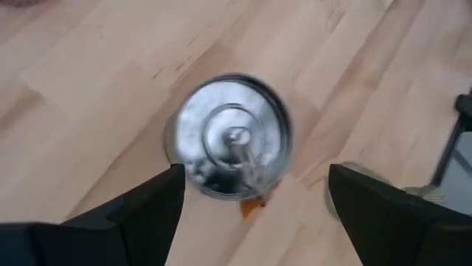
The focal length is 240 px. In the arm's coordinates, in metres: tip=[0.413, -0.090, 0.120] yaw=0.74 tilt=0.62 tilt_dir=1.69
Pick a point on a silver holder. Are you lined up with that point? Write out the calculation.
Silver holder: at (230, 137)
Going straight down, the gripper lands at: (233, 175)
Gap right in the picture: about -0.002 m
Gap up in the picture: about 0.023 m
Picture right, in the arm's axes = (cos(yaw), sin(yaw)) = (cos(0.74), sin(0.74)) = (0.738, 0.674)
Picture up, in the arm's axes = (-sin(yaw), cos(yaw)) = (-0.674, 0.738)
Move = gap right * picture right + gap up * picture up = -0.002 * (0.738, 0.674) + 0.023 * (-0.674, 0.738) = (-0.017, 0.016) m
New position = tip + move = (0.413, -0.090) + (-0.017, 0.016) = (0.396, -0.074) m
Length of the move = sqrt((-0.017)^2 + 0.016^2) = 0.023 m
Lined up (within 0.02 m)? 0.023 >= 0.02, so no
